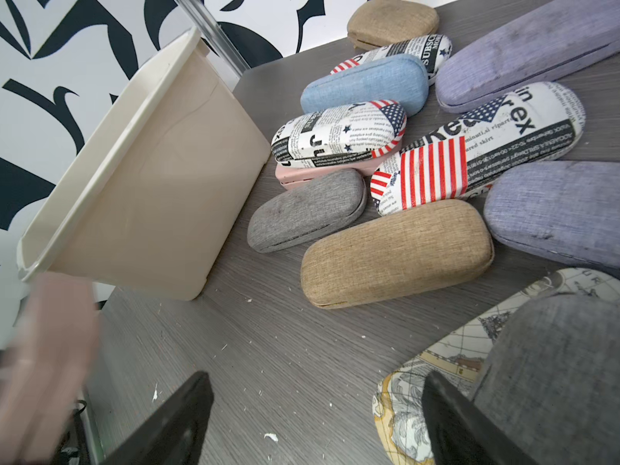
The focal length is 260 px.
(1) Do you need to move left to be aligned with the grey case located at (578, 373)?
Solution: No.
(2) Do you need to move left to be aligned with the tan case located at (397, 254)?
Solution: No.
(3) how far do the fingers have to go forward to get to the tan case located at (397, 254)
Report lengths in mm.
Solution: 108 mm.
